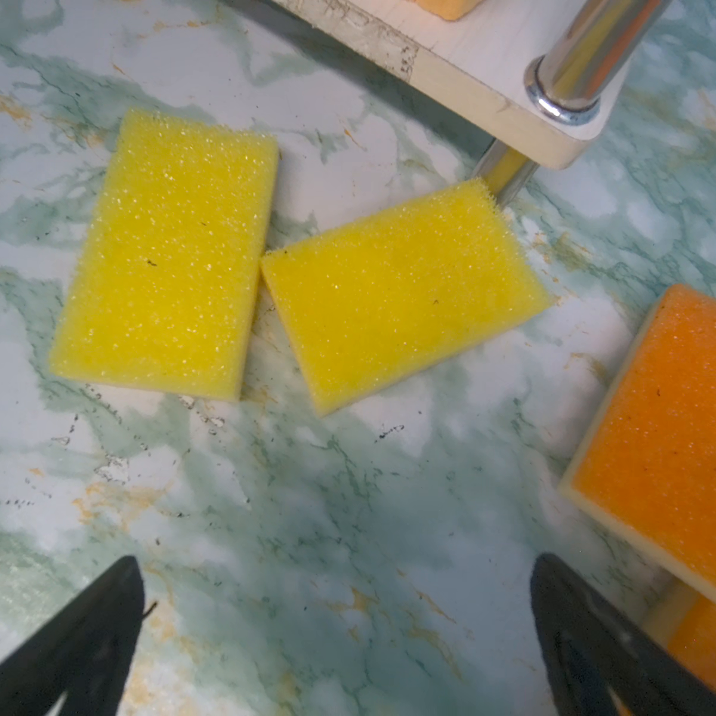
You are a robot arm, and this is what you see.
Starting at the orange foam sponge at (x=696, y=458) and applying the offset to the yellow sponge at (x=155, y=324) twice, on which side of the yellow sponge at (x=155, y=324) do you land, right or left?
left
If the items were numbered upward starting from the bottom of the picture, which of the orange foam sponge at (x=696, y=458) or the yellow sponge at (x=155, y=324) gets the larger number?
the yellow sponge
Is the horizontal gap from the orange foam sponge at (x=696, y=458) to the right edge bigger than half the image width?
no
